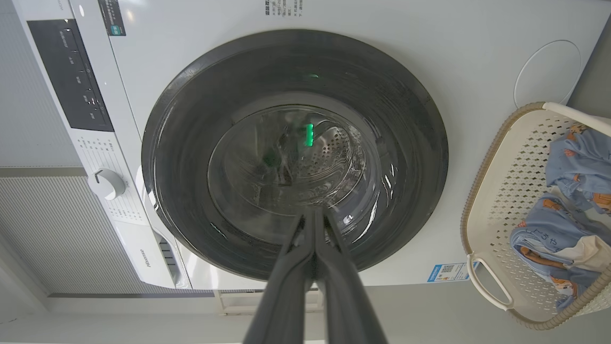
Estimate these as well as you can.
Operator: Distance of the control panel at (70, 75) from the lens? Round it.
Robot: Around 0.33 metres.
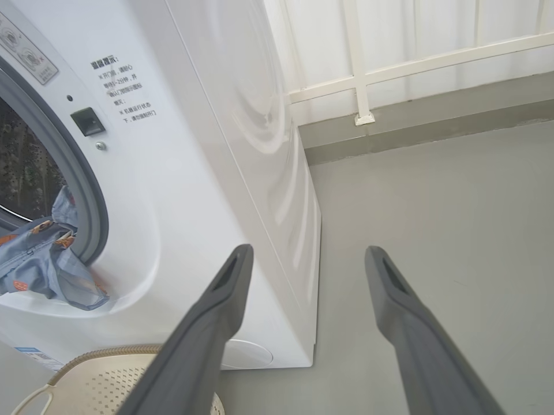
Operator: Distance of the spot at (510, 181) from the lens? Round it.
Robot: Around 0.64 metres.
